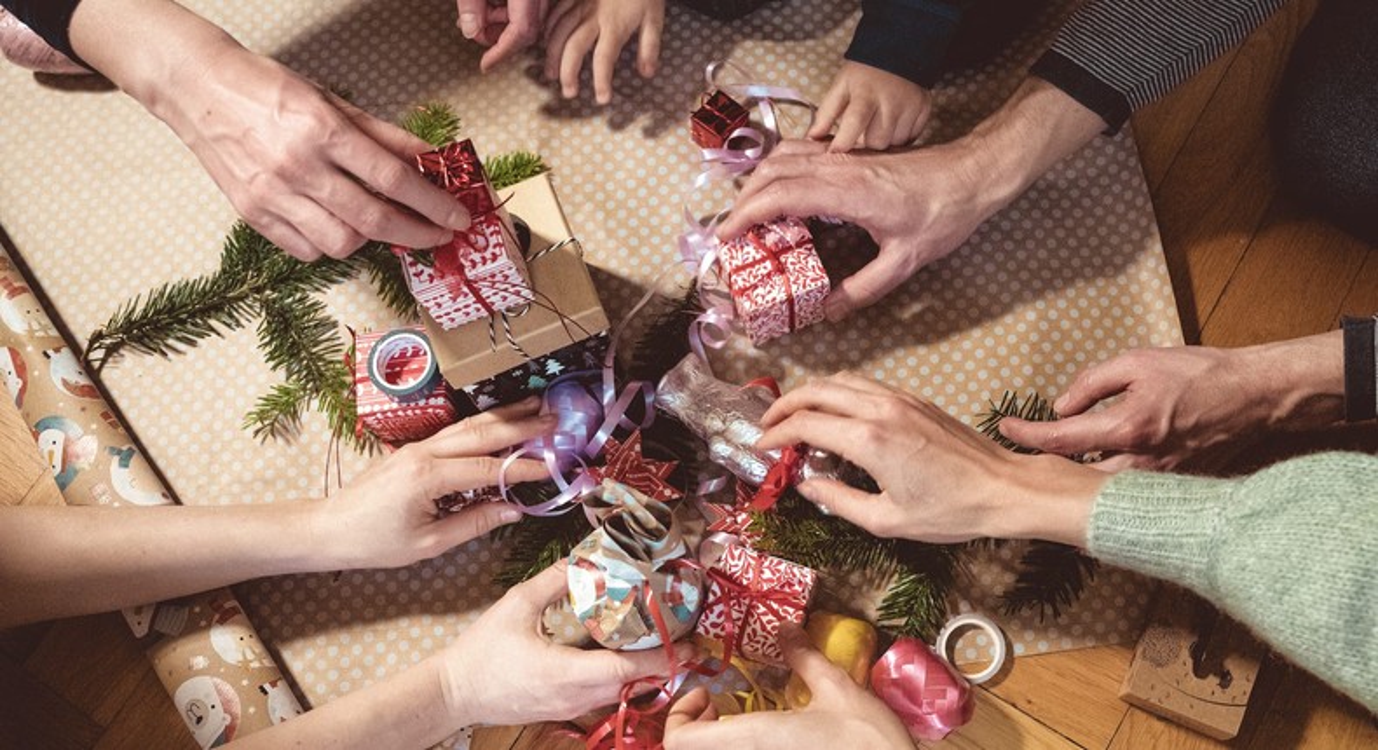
(1) What's the depth to the small gift box located at [539, 320]? No need to be exact. Reply in plain English.
Solution: The distance from the camera to the small gift box located at [539, 320] is 694 mm.
(2) Distance of the spot at pixel [88, 269] from the lens? No need to be exact. Reply in plain English.
Solution: The camera sees the spot at pixel [88, 269] at a depth of 833 mm.
(3) I need to know: is the star shaped ornament located at [637, 470] over 500 mm from the camera? Answer yes or no.
Solution: yes
